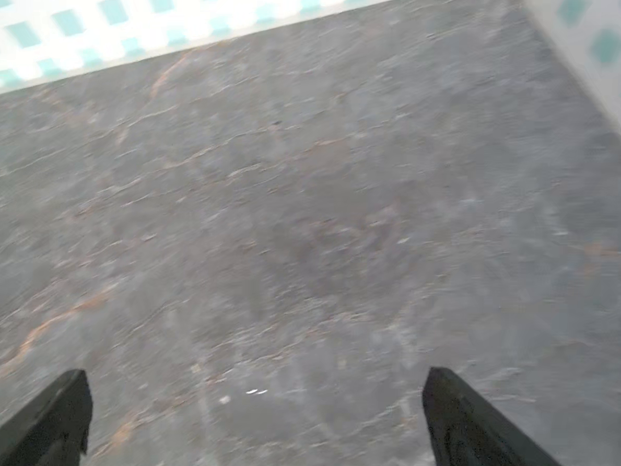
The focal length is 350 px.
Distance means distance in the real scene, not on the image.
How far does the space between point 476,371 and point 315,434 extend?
0.113 m

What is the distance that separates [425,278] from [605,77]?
11.26 inches

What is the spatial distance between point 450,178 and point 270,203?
154 millimetres

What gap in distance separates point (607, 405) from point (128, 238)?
35.9 cm

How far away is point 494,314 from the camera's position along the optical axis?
27.5 cm

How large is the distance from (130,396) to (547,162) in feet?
1.224

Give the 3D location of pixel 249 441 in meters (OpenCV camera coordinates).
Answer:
(-0.043, 0.130, 0.246)

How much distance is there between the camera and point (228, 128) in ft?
1.135

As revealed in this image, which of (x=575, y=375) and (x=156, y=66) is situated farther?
(x=156, y=66)

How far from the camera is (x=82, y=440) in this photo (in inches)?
3.52

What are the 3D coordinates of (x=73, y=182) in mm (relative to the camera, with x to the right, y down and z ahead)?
(-246, -49, 329)

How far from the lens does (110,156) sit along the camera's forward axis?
339 millimetres

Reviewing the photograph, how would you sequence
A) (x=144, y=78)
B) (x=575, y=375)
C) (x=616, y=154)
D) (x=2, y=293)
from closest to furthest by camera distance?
(x=575, y=375) → (x=2, y=293) → (x=616, y=154) → (x=144, y=78)

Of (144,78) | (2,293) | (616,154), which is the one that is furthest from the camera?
(144,78)

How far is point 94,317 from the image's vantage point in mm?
278

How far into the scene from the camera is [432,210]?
305mm

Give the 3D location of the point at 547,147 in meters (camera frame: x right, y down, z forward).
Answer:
(0.196, -0.070, 0.324)

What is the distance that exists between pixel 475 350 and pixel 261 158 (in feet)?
0.724

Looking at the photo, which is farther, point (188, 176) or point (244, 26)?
point (244, 26)

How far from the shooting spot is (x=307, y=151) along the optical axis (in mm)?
332

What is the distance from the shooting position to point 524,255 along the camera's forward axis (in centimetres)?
29.0

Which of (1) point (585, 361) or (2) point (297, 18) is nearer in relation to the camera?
(1) point (585, 361)

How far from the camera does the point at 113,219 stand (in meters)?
0.311
